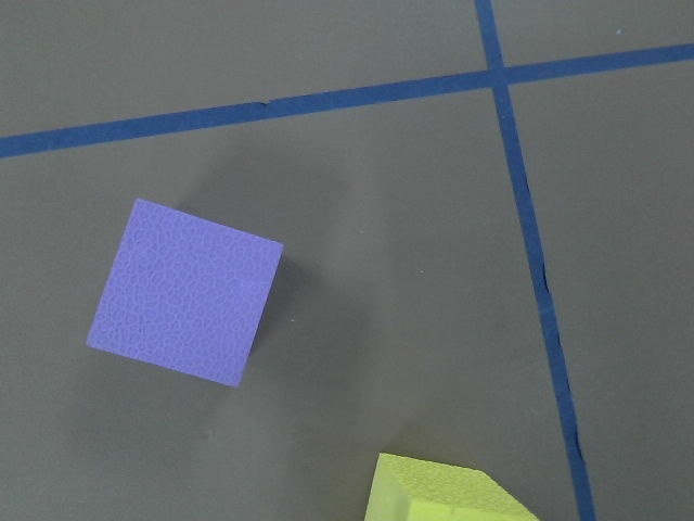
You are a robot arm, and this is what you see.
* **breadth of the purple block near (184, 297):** 59 millimeters
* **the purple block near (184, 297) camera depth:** 196 millimeters
